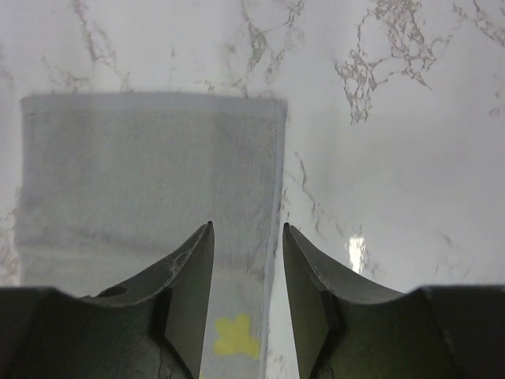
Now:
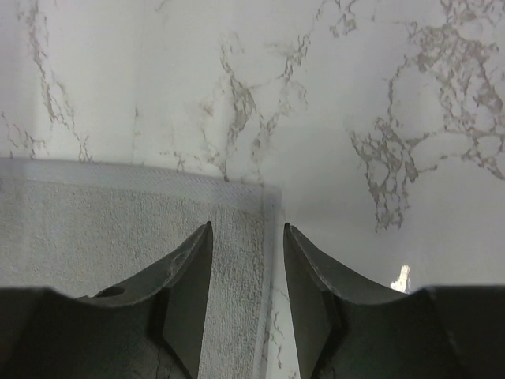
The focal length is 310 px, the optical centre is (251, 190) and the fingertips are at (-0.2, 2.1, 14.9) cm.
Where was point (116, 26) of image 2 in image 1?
out of view
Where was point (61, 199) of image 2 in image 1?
[105, 124]
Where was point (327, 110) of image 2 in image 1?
[318, 46]
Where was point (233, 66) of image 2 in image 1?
[251, 16]
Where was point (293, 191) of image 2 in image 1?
[296, 104]
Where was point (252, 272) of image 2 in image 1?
[268, 160]
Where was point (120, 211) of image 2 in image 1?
[161, 128]
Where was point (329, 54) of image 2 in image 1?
[319, 8]
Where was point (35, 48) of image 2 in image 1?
[75, 1]
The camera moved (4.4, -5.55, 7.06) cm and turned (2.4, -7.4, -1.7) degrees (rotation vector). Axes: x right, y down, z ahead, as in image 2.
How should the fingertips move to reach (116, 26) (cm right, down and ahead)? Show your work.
Same point in image 1: out of view, so can't triangulate
Estimated depth ≈ 19.6 cm
Right of the camera = (x - centre x) * depth / focal length = (116 - 251) * 19.6 / 310 = -8.5 cm
Down from the camera = (y - centre y) * depth / focal length = (26 - 190) * 19.6 / 310 = -10.4 cm
From the fingertips = (right, down, depth) - fingertips = (-8.5, -10.4, 19.6) - (-0.2, 2.1, 14.9) = (-8.3, -12.5, 4.7) cm
Between the fingers? no
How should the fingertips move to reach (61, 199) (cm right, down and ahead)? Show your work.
Same point in image 1: (105, 124)
Lens distortion: small
Corrected for the turn = (105, 124) rotated by (-2.4, 7.4, 1.7) degrees = (154, 137)
Disparity in x = 154 - 61 = 93 px
Pixels from centre = 154 - 251 = -97 px
Depth = (focal length * move right - pixels from centre * move ahead) / disparity = (310 * 4.4 - (-97) * 7.06) / 93 = (1364 - (-684.82)) / 93 = 2048.82 / 93 = 22.0 cm
Right of the camera ≈ -13.7 cm
Down from the camera ≈ 0.6 cm
From the fingertips = (right, down, depth) - fingertips = (-13.7, 0.6, 22.0) - (-0.2, 2.1, 14.9) = (-13.5, -1.5, 7.1) cm
Between the fingers? no
